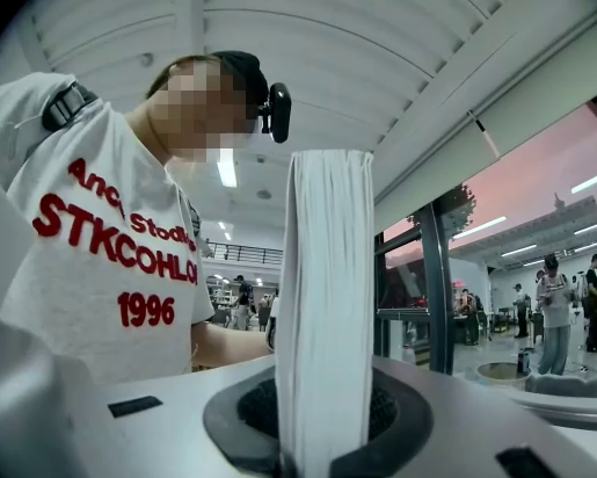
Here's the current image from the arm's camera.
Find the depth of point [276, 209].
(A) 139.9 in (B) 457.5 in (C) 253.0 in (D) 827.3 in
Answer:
A
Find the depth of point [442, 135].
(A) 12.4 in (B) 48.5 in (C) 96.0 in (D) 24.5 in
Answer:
B
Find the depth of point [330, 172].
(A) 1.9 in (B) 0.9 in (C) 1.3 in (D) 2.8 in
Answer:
D
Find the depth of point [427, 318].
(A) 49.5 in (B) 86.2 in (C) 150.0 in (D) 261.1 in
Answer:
A
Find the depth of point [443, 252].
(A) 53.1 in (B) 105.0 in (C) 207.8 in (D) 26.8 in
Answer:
A
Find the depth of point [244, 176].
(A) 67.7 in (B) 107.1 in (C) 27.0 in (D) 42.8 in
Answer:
B
